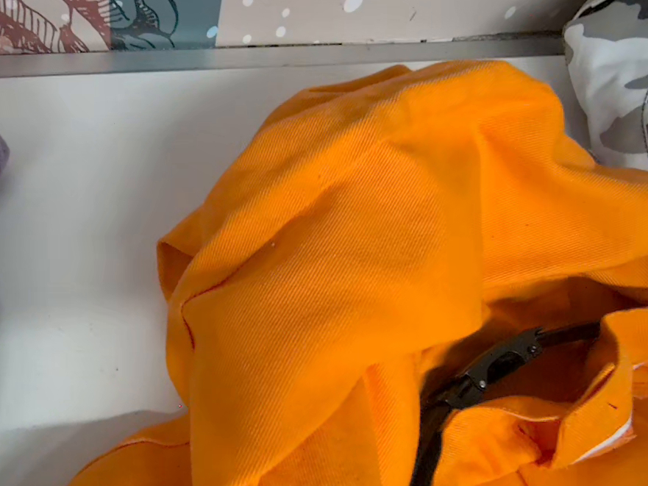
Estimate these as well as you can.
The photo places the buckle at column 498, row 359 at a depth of 283 millimetres.
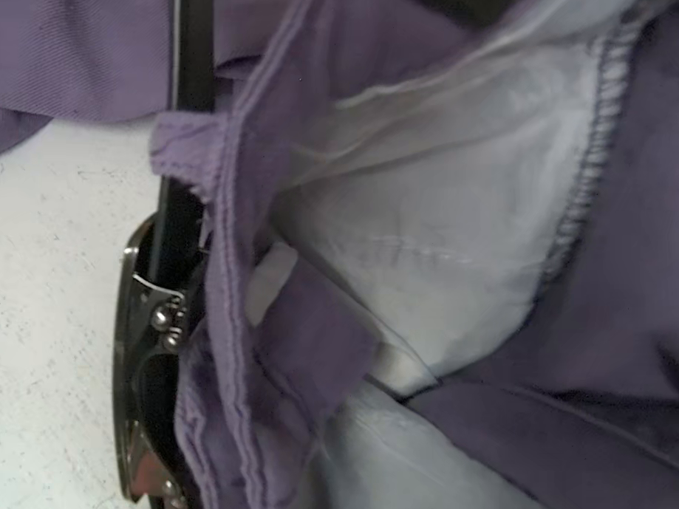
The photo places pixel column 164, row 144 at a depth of 86 millimetres.
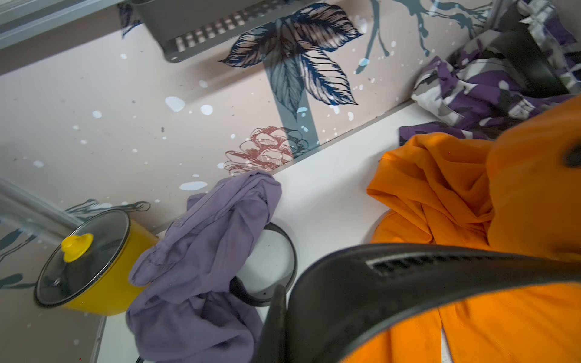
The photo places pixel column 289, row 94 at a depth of 504 millimetres.
